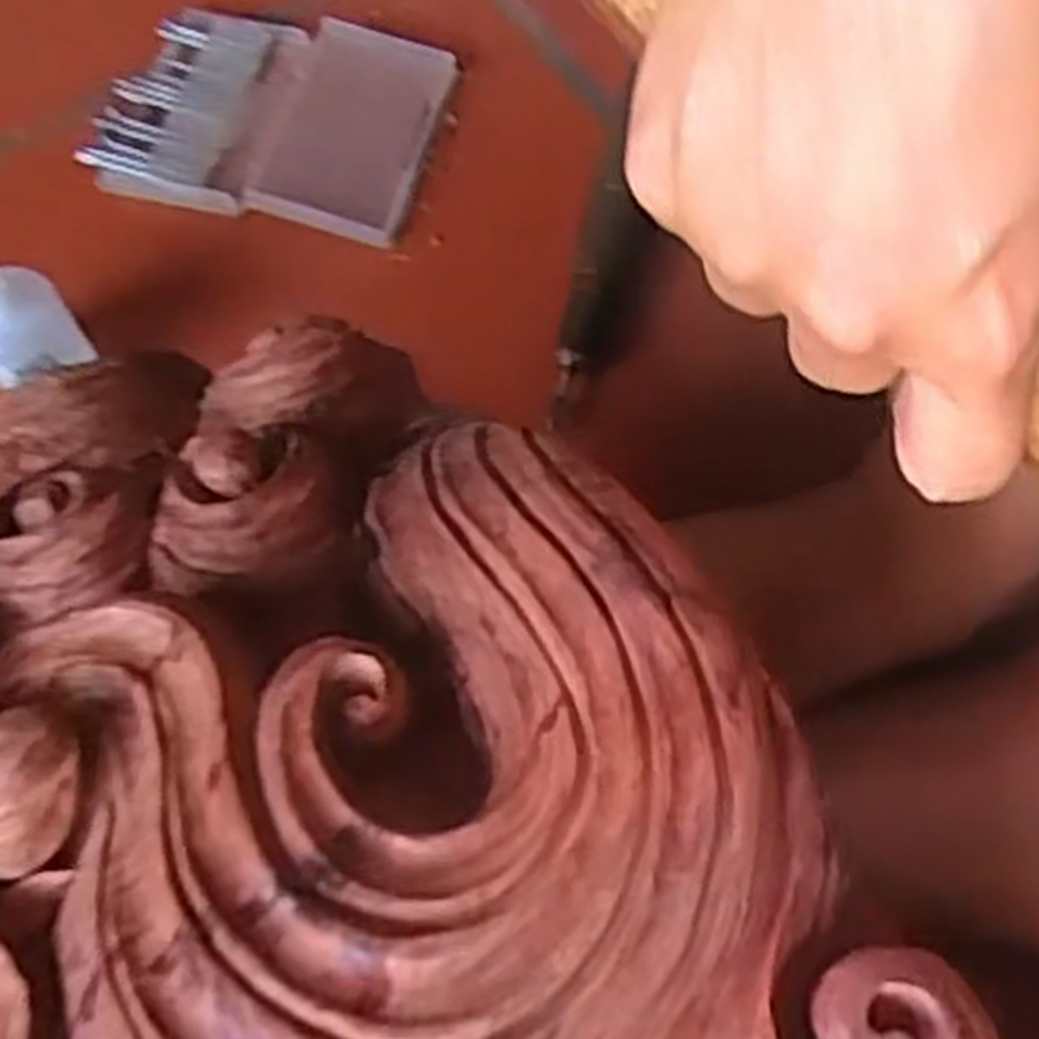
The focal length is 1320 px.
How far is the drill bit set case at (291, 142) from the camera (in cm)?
55.8
